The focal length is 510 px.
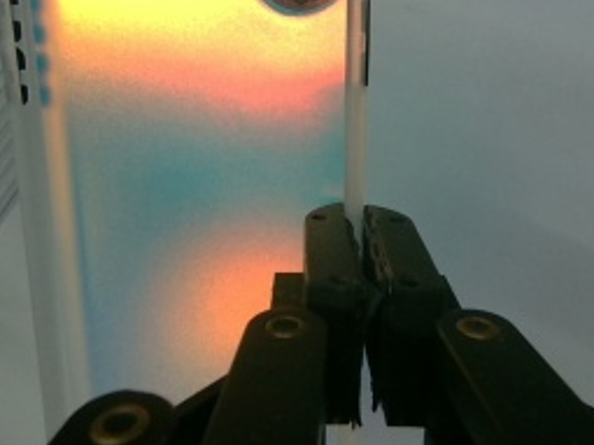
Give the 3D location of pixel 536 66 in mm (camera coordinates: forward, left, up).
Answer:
(197, -95, 62)

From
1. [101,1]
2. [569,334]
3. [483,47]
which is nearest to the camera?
[101,1]

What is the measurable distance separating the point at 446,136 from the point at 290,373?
6.33 inches

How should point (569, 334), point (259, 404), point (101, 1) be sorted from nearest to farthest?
1. point (259, 404)
2. point (101, 1)
3. point (569, 334)

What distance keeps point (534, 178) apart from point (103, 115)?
0.16 metres

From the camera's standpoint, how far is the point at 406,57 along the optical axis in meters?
0.22

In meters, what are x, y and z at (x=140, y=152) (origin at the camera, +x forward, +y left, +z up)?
(0.091, 0.028, 0.012)

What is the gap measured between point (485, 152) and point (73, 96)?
0.505 feet

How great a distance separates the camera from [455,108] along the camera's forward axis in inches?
7.99

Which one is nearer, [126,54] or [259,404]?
[259,404]

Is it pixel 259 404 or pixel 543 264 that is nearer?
pixel 259 404

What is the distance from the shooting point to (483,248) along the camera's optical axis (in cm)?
18.4

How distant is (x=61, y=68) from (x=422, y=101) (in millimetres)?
154

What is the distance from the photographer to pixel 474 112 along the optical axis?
0.657ft

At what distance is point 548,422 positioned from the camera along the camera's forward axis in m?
0.05

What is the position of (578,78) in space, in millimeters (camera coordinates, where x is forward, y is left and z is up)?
(190, -109, 56)

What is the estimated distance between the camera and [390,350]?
7.4cm

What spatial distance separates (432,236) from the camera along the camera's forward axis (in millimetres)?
192

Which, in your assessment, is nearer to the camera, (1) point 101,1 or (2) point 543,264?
(1) point 101,1

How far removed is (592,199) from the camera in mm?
177

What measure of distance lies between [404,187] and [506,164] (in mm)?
40

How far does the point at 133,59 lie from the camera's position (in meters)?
0.09

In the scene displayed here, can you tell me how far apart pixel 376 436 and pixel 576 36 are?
172 mm
